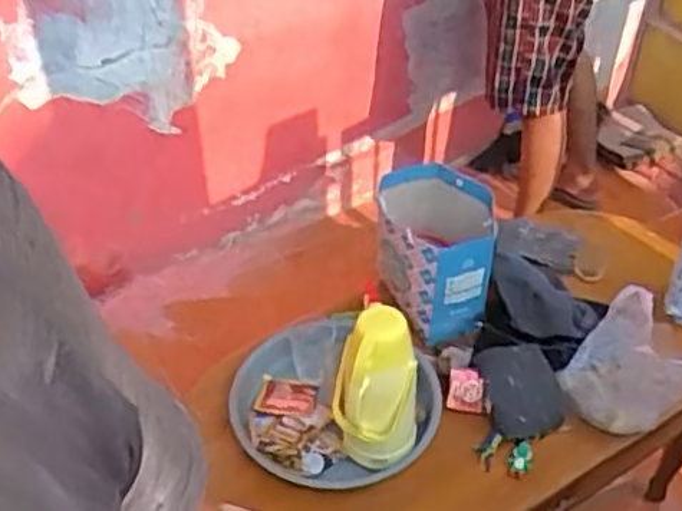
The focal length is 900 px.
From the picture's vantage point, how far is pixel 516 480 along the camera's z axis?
47.75 inches

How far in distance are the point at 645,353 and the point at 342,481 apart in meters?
0.456

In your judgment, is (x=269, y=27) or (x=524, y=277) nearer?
(x=524, y=277)

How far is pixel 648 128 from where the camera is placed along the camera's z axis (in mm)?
2364

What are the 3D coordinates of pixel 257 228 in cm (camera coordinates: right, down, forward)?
(-18.8, -6.0, 204.7)

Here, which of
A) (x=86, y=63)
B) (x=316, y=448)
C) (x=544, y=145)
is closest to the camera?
(x=316, y=448)

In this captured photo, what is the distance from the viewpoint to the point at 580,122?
2.083 metres

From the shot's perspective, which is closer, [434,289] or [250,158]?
[434,289]

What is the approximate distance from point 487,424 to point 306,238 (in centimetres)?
98.4

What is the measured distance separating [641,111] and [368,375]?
1629 mm

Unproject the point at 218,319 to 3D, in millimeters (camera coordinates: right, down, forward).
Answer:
(-278, 146, 2076)

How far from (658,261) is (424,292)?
46.8cm

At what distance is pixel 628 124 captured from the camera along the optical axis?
93.49 inches

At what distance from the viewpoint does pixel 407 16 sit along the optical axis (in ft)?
6.516

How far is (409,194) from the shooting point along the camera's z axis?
135.9 centimetres

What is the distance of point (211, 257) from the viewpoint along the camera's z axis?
203.8 centimetres

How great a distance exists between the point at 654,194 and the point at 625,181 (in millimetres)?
79

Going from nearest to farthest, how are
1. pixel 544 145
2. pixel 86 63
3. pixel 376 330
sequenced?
pixel 376 330 < pixel 86 63 < pixel 544 145

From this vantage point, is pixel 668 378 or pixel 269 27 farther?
pixel 269 27

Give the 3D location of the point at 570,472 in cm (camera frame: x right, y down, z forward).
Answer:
(31.2, 29.6, 121.3)

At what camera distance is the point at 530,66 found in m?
1.676

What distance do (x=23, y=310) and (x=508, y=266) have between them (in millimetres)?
1085

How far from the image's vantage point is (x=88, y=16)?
156.0 centimetres
